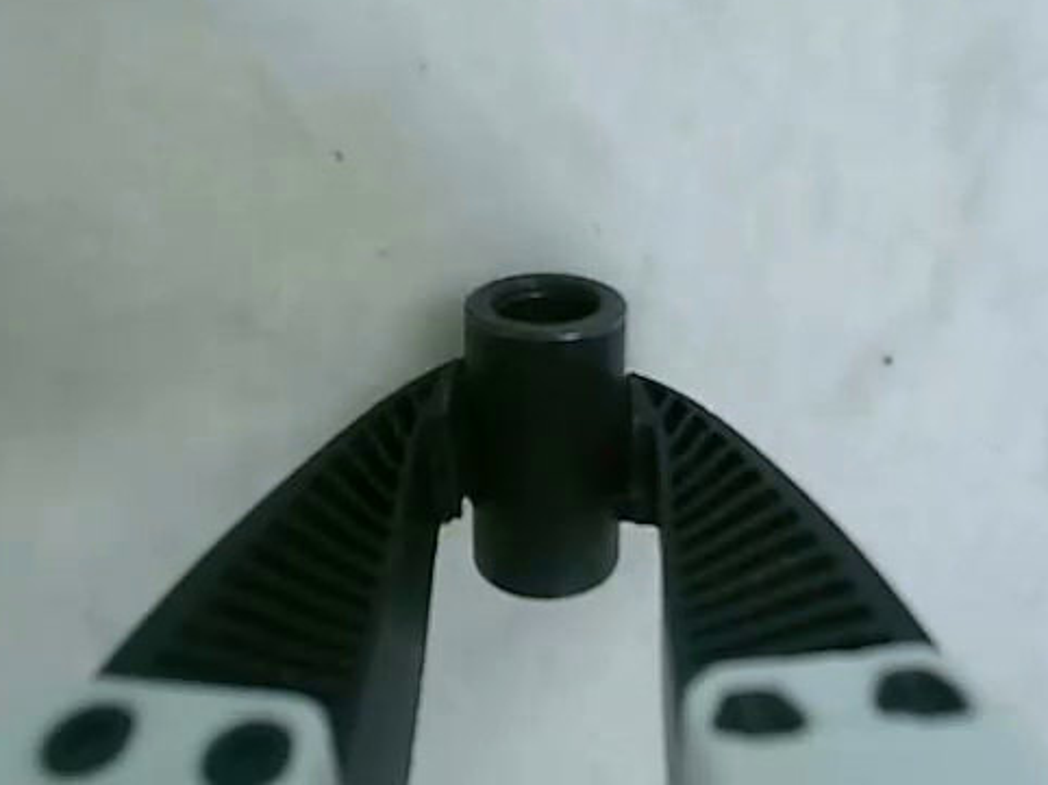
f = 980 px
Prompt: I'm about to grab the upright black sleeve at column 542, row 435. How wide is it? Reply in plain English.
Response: 0.9 in

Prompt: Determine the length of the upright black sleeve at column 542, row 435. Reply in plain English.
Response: Around 1.6 in long.

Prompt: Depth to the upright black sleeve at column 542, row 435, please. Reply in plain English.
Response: 4.5 in.

